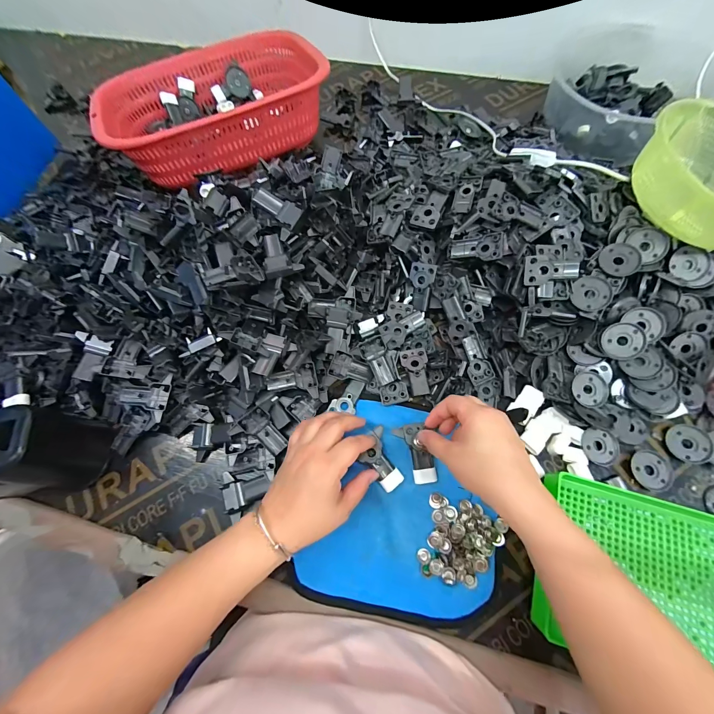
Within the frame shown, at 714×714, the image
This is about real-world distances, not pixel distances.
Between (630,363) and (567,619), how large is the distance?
0.285 metres

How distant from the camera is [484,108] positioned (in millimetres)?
578

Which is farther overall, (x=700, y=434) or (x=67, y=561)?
(x=67, y=561)

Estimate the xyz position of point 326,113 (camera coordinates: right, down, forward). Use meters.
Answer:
(-0.056, -0.442, 0.574)

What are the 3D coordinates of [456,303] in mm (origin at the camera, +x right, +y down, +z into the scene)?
(126, -68, 400)

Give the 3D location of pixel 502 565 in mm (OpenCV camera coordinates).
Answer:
(151, 216, 328)

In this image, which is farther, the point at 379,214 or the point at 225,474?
the point at 379,214

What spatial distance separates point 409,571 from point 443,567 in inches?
1.38

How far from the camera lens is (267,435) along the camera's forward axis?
1.188 feet

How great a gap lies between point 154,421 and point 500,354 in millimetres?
432

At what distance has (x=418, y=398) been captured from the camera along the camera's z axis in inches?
15.71

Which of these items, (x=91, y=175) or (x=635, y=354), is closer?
(x=635, y=354)

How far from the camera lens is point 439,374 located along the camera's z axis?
393 millimetres

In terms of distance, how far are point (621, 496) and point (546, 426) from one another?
0.095 metres

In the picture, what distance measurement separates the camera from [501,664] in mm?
300

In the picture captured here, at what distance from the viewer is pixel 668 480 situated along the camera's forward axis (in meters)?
0.350

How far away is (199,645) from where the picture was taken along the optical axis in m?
0.256

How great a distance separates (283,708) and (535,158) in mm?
596

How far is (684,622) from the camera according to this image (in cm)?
29.9

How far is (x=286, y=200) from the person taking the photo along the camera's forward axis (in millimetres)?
375

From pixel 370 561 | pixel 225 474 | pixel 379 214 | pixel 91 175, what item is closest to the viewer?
pixel 370 561

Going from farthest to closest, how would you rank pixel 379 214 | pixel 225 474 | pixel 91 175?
pixel 91 175, pixel 379 214, pixel 225 474

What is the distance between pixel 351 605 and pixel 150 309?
41.5 cm
